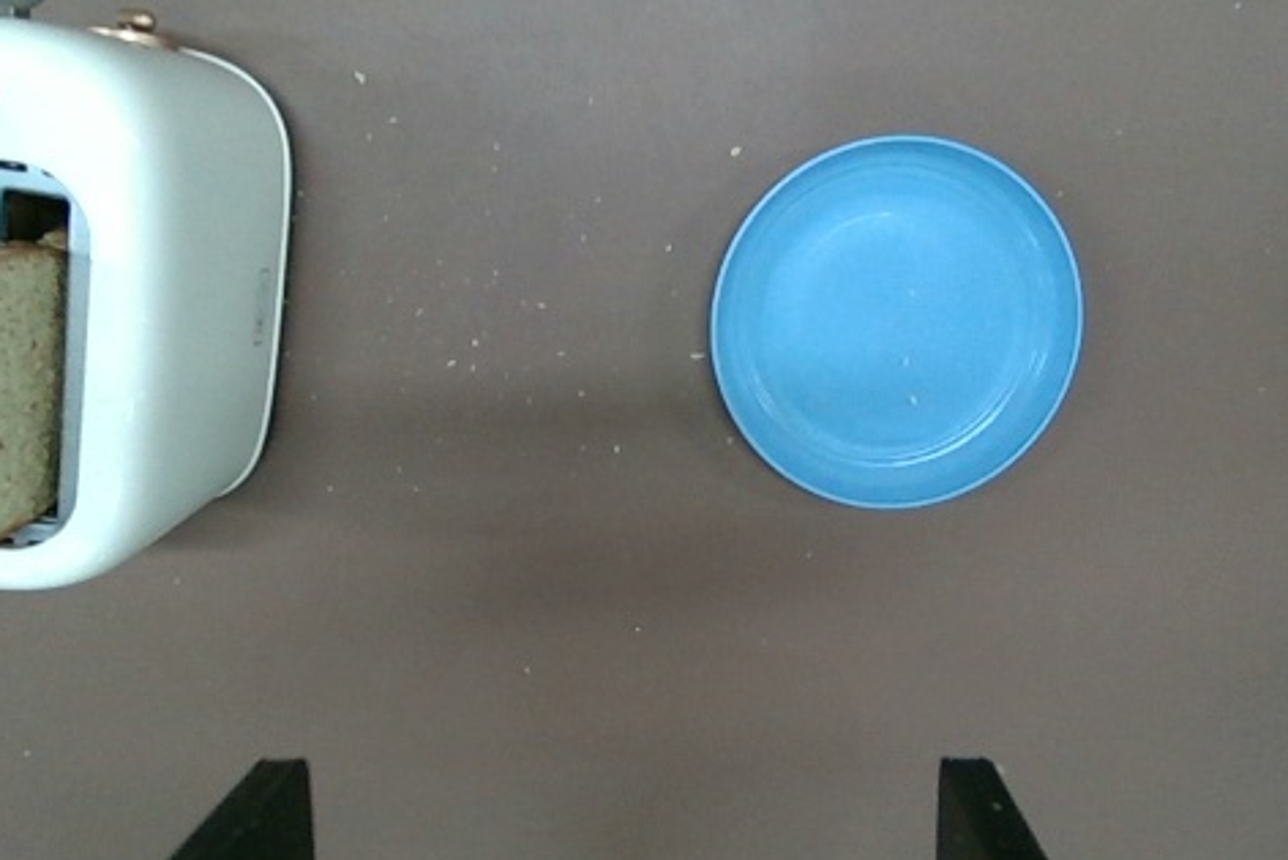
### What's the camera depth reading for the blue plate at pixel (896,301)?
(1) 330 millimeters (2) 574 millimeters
2

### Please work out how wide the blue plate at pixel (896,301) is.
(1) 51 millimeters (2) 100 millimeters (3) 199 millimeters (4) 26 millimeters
3

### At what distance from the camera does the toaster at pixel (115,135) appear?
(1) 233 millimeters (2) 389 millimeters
2

